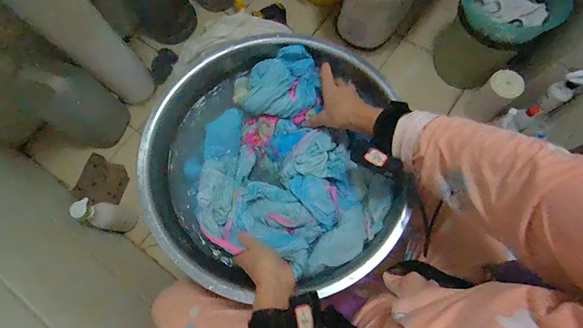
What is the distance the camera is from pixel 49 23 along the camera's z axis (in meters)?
1.01

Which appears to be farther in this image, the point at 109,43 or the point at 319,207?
the point at 109,43

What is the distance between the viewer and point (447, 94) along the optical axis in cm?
123.8

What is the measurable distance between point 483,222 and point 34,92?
4.308ft

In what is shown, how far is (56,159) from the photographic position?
1.14m

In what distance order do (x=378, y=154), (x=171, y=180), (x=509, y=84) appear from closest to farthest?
1. (x=378, y=154)
2. (x=171, y=180)
3. (x=509, y=84)

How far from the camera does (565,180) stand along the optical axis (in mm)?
270

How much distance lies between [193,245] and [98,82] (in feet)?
3.02

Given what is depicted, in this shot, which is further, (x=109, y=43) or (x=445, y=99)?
(x=445, y=99)

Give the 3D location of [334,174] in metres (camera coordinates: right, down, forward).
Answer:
(0.071, 0.017, 0.531)

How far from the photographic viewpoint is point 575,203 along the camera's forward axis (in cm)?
25.4

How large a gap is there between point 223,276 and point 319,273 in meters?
0.16

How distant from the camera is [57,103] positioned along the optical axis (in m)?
1.12

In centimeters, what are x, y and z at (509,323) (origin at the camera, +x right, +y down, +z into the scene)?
(18.3, 13.4, 26.9)

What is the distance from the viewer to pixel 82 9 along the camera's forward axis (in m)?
1.04

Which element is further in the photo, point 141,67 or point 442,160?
point 141,67

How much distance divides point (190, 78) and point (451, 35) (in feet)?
3.06

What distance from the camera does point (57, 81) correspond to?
3.587 feet

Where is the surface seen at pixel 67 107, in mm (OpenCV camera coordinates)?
(-794, -199, 1138)

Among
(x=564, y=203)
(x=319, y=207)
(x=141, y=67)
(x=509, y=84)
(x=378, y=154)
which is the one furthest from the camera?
(x=141, y=67)

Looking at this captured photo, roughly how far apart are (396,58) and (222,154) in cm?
96.6

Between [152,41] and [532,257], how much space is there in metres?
1.32

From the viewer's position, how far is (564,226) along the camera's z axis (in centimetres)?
26.1
